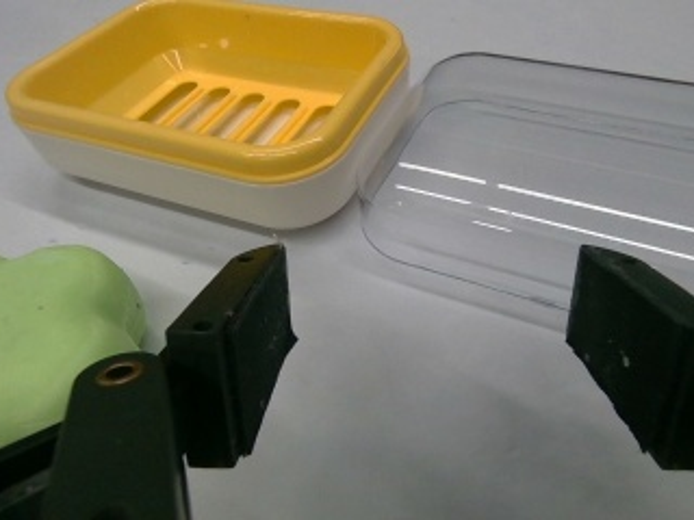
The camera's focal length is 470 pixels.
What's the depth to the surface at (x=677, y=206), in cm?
14.8 centimetres.
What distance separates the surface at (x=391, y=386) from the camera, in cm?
12.3 centimetres.
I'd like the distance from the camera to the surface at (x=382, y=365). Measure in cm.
12.8 centimetres.
